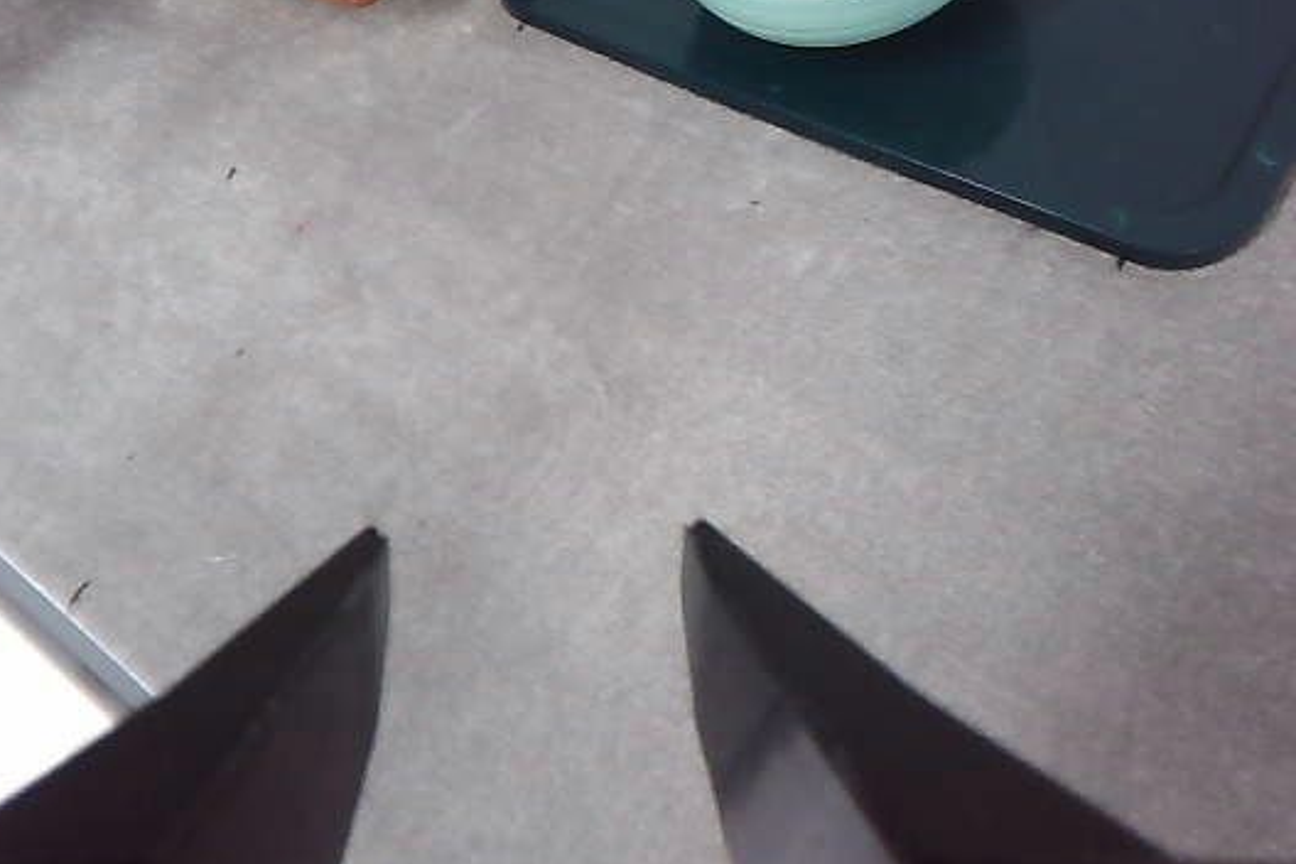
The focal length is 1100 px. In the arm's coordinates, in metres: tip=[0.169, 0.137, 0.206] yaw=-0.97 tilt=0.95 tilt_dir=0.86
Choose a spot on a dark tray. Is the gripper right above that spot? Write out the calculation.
Dark tray: pixel (1103, 92)
Spot straight below the gripper: (776, 779)
Error right in the picture ≈ 0.114 m
Error up in the picture ≈ 0.182 m
Picture right, in the arm's axes = (cos(yaw), sin(yaw)) = (cos(-0.97), sin(-0.97)) = (0.565, -0.825)
Picture up, in the arm's axes = (-sin(yaw), cos(yaw)) = (0.825, 0.565)
Move = error right × picture right + error up × picture up = 0.114 × (0.565, -0.825) + 0.182 × (0.825, 0.565) = (0.215, 0.009) m
Goal = tip + move = (0.169, 0.137) + (0.215, 0.009) = (0.384, 0.146) m
Length of the move = √(0.215² + 0.009²) = 0.215 m
Lined up (within 0.02 m)? 0.215 ≥ 0.02, so no
